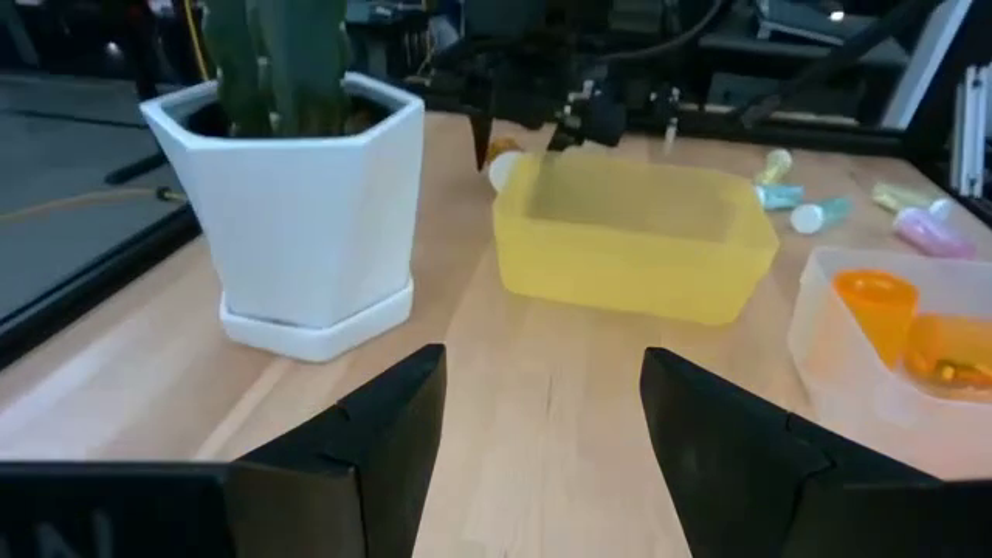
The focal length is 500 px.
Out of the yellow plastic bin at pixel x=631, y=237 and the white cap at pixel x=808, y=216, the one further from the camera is the white cap.
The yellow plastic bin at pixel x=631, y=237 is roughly 0.179 m across.
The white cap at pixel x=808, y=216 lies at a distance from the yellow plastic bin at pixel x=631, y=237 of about 0.243 m.
